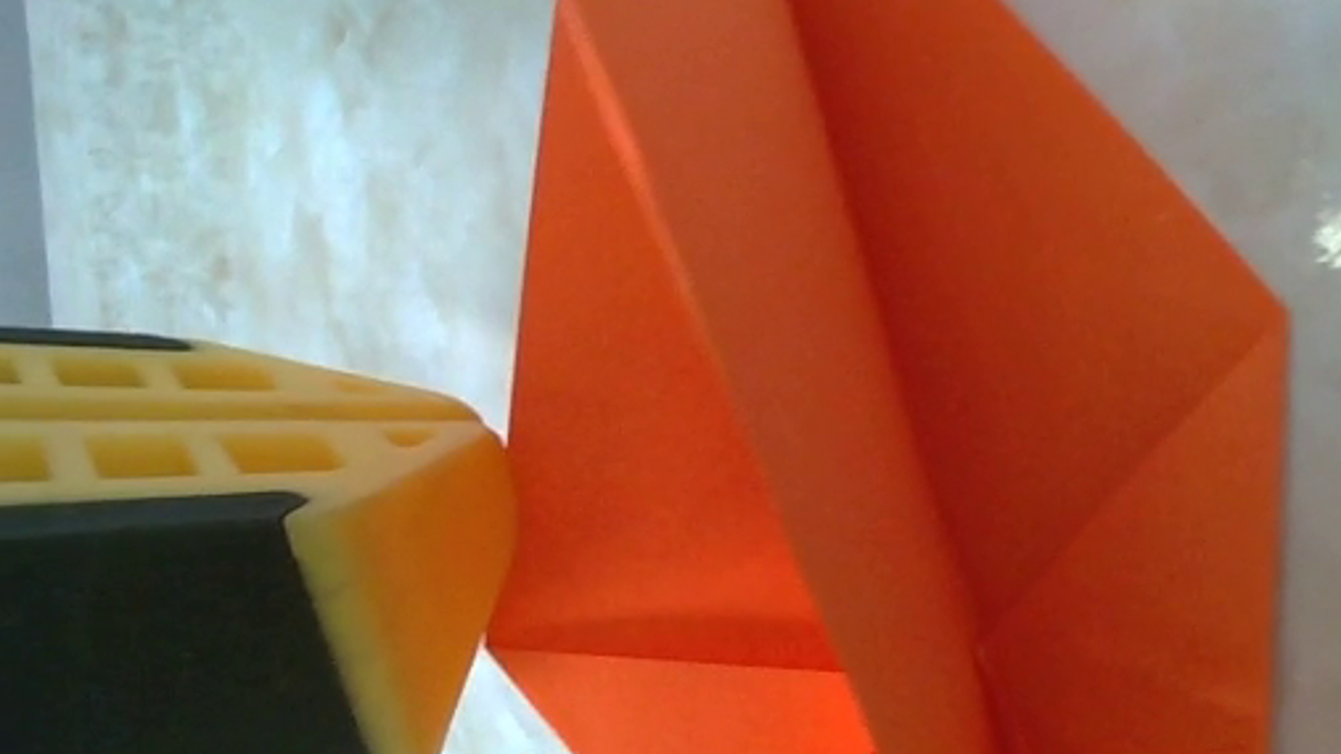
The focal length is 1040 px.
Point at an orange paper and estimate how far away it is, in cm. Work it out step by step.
Position in the image: (897, 384)
Opposite edges: (514, 414), (1281, 405)
Apparent size = sqrt((1281 - 514)^2 + (414 - 405)^2) = 767 px
Physical size ≈ 8.5 cm
Distance = focal length * physical size / apparent size = 1040 * 8.5 / 767 = 11.5 cm
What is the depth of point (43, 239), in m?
0.517
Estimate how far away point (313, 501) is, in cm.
8.9
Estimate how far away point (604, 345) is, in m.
0.122
